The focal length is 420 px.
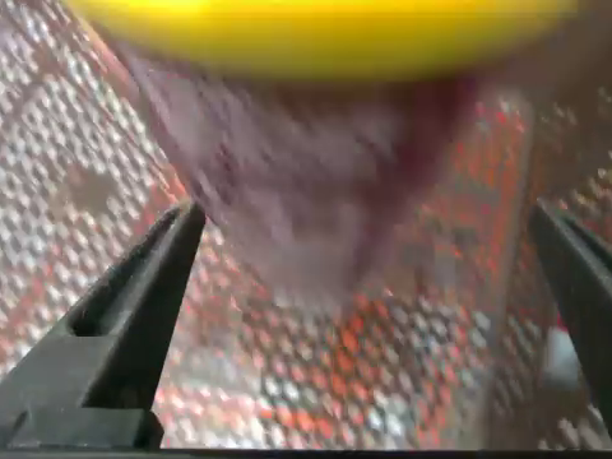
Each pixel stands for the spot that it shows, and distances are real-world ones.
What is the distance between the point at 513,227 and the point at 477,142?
2.12 inches

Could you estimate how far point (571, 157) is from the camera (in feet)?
0.70

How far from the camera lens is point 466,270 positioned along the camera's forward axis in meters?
0.23

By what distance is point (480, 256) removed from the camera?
0.23m

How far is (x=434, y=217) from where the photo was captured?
0.780 ft

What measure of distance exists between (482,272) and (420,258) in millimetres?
35

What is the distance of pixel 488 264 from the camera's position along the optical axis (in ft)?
0.75

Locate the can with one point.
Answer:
(321,191)

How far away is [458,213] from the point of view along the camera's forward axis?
0.779 ft

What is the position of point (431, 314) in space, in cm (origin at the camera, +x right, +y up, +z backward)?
(6.8, -4.6, -22.5)

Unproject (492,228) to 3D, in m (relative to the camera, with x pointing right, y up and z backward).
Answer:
(0.105, 0.000, -0.234)

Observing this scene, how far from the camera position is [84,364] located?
0.08 meters

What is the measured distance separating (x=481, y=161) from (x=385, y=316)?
0.11m

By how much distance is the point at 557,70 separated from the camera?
0.767ft
